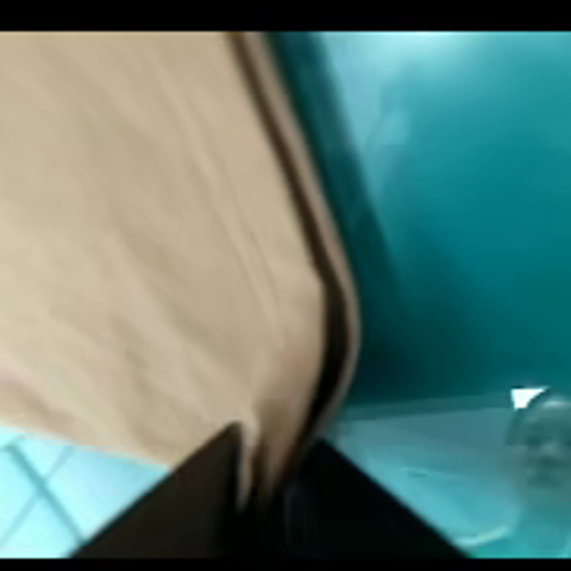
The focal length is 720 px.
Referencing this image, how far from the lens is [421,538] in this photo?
10.7 cm

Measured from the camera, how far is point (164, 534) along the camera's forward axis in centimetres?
10.7

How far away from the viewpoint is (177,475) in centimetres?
13.0

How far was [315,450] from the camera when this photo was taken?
144mm

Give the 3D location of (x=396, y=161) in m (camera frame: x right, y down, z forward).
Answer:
(0.020, -0.022, 0.131)

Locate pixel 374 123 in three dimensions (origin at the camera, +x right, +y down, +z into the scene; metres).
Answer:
(0.015, -0.028, 0.129)

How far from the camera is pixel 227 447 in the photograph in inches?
5.76

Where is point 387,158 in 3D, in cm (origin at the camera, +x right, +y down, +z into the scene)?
(1.8, -2.3, 13.2)

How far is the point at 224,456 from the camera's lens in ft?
0.461

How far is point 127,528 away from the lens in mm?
109

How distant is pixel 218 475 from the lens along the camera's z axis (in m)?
0.131

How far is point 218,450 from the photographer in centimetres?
14.4
